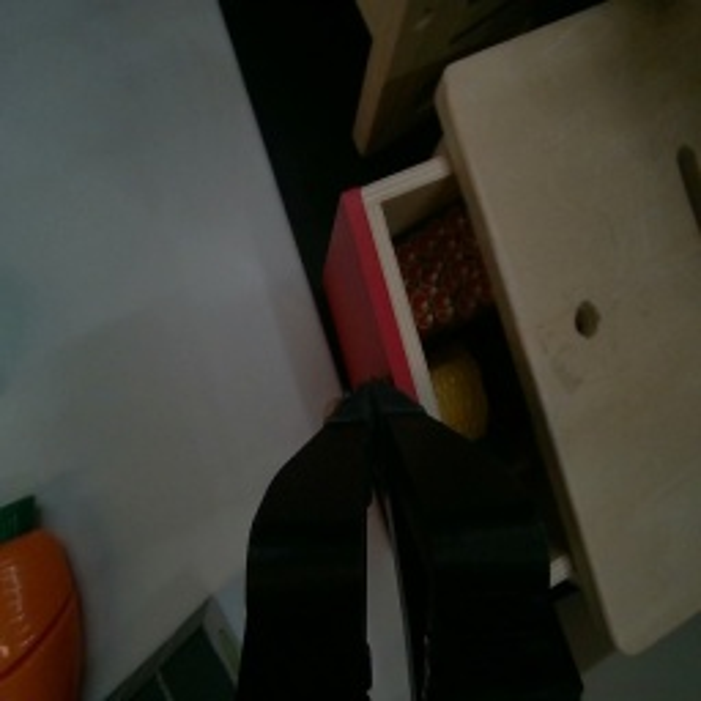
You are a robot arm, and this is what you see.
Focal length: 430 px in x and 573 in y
Input: Estimate the camera's range to the drawer seen at 434,288. Measure in centimeters.
Output: 17.0 centimeters
Input: Is the spot at pixel 683,518 farther from the camera than the carrot seen at 39,609?
Output: No
Input: distance camera the spot at pixel 513,121
Measure in centimeters.
Output: 13.7 centimeters
Input: how far away is the drawer seen at 434,288 from the spot at pixel 184,327
Measure in centimeters.
Output: 12.9 centimeters
Input: Report the depth value at the spot at pixel 639,225. Measure in centimeters.
Output: 13.9 centimeters
Input: Can you tell how far the spot at pixel 324,505 is from the camera, in centimeters?
Output: 7.9 centimeters
Input: distance from camera to the spot at pixel 184,327, in centimeters?
Output: 22.0 centimeters
